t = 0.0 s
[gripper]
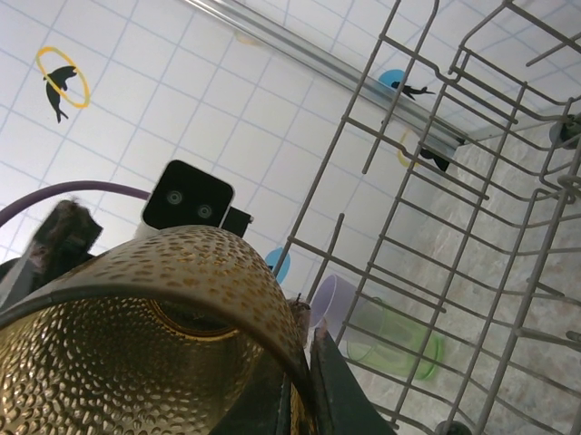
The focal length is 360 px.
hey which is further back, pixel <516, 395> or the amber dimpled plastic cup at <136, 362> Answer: pixel <516, 395>
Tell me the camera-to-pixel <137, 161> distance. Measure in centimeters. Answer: 62.3 centimetres
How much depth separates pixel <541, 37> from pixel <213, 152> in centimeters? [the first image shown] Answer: 26.1 centimetres
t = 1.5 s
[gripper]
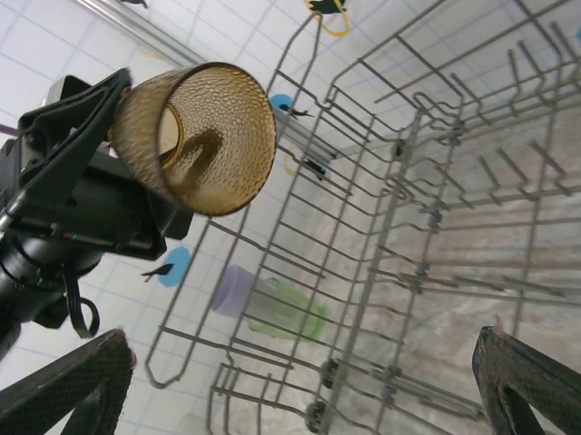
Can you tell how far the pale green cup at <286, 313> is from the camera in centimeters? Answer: 53.9 centimetres
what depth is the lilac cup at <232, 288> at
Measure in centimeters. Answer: 56.1 centimetres
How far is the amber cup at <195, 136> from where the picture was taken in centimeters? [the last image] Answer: 21.2 centimetres
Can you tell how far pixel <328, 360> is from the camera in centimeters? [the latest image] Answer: 46.0 centimetres
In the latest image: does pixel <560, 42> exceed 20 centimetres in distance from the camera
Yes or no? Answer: yes
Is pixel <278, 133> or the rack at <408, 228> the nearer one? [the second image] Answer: the rack at <408, 228>
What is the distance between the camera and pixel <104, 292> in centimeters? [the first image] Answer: 6.7 centimetres
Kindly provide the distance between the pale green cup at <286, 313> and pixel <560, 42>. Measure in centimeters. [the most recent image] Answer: 46.8 centimetres
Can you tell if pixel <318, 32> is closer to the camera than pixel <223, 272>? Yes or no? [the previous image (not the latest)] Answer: no
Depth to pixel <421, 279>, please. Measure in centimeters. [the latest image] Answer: 37.9 centimetres
